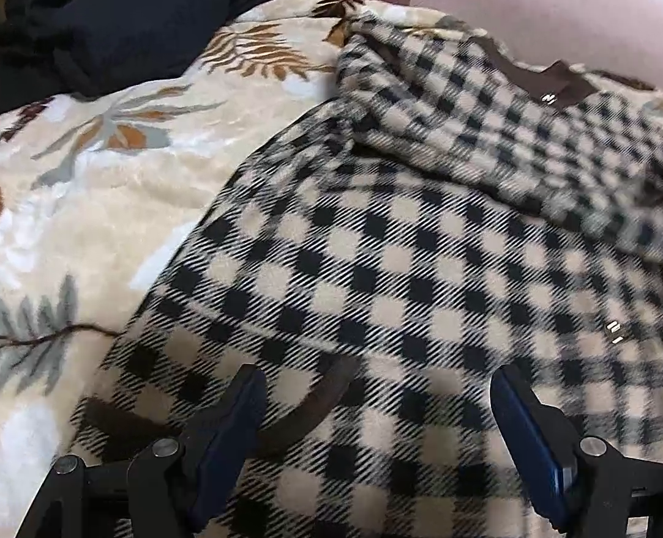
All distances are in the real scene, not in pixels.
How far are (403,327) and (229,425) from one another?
9.0cm

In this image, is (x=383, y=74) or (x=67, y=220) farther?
(x=383, y=74)

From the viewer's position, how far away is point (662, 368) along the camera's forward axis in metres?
0.132

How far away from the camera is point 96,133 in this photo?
0.230 m

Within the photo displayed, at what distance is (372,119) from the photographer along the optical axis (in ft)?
0.700

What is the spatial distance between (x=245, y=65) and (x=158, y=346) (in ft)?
0.916

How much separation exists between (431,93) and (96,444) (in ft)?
0.963

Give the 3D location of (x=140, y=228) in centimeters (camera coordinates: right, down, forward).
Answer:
(-9.8, -2.0, 17.4)

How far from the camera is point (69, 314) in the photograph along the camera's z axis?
150mm

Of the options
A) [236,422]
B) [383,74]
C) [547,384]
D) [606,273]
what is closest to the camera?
[236,422]

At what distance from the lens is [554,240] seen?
0.624 ft

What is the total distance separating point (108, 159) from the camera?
188 mm

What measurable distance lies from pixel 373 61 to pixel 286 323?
203 millimetres

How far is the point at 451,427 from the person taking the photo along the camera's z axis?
0.424 feet

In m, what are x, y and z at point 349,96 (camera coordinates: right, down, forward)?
(0.009, -0.109, 0.221)

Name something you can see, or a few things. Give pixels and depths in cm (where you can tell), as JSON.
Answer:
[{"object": "pink sofa", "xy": [555, 2], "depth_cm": 38.0}, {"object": "large checked garment", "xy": [420, 290], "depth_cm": 16.6}, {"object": "floral blanket", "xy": [47, 204]}]

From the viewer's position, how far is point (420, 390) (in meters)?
0.138

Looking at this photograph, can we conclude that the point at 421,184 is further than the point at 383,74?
No
